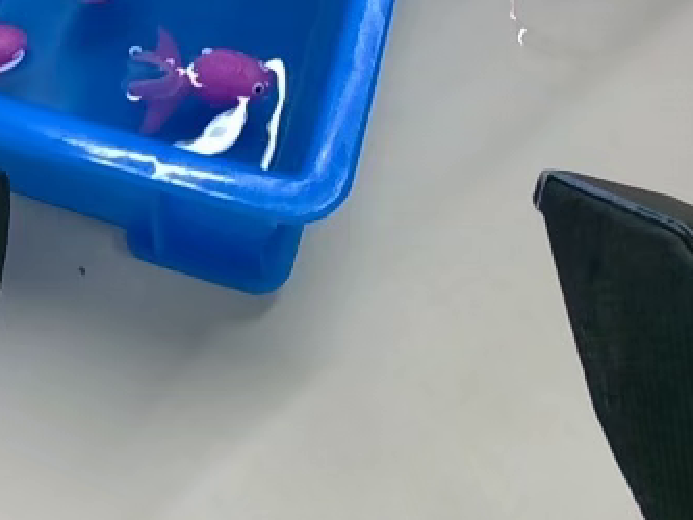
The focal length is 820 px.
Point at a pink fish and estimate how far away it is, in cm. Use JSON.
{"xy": [221, 73], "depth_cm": 21.6}
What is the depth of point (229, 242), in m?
0.20
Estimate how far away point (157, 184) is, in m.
0.16
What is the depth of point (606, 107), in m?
0.26
